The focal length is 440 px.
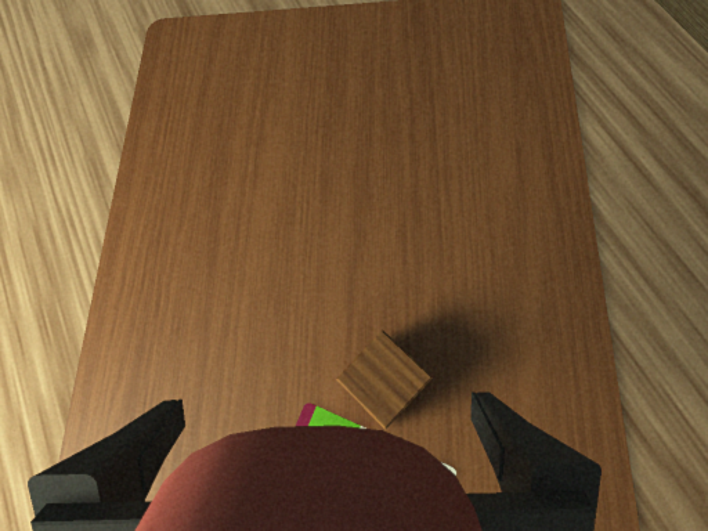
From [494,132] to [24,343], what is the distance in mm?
321

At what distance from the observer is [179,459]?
240mm

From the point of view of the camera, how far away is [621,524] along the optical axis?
209mm

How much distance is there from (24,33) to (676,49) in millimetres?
478

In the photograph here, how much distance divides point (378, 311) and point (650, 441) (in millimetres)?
150

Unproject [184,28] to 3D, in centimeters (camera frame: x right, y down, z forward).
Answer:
(-12.8, -17.9, 33.4)

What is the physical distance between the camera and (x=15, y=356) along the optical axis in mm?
270

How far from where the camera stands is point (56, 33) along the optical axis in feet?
1.144

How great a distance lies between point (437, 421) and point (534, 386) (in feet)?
0.177

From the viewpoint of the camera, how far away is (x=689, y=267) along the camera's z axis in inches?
9.53

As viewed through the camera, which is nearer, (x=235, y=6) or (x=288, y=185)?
(x=288, y=185)

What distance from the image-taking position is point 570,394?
0.228 m

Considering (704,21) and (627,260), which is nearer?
(627,260)

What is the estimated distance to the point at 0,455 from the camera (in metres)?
0.253

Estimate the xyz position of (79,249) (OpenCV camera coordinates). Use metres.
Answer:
(-0.179, -0.010, 0.288)

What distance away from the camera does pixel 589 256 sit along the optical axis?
0.249m

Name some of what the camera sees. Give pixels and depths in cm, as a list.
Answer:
- block [383,379]: 20.9 cm
